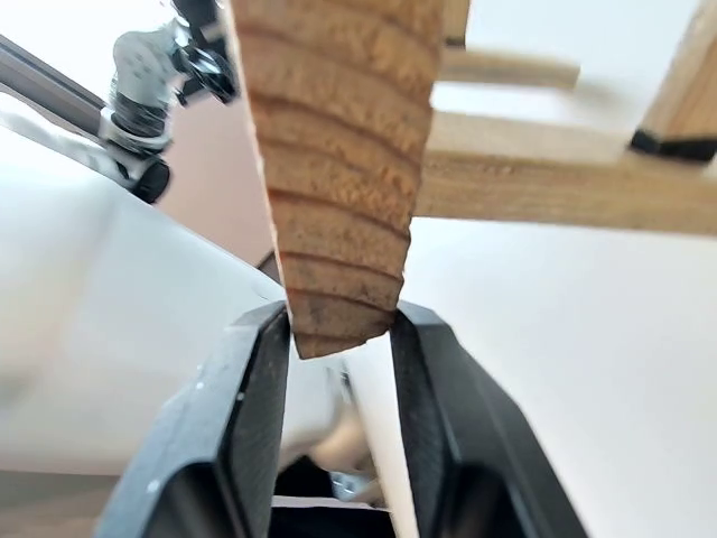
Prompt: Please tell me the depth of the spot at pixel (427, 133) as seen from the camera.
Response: roughly 6.7 cm

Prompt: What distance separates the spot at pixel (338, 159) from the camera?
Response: roughly 6.7 cm

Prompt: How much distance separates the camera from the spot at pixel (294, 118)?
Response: roughly 6.2 cm

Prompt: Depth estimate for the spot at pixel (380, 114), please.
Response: roughly 6.4 cm

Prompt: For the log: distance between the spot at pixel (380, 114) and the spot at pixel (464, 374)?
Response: roughly 5.2 cm

